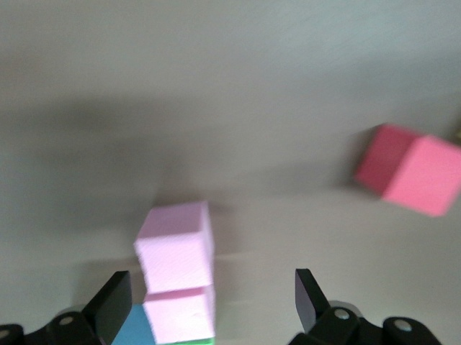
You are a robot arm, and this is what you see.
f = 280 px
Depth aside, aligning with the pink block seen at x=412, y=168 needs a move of 16.6 centimeters to the right and 5.5 centimeters up.
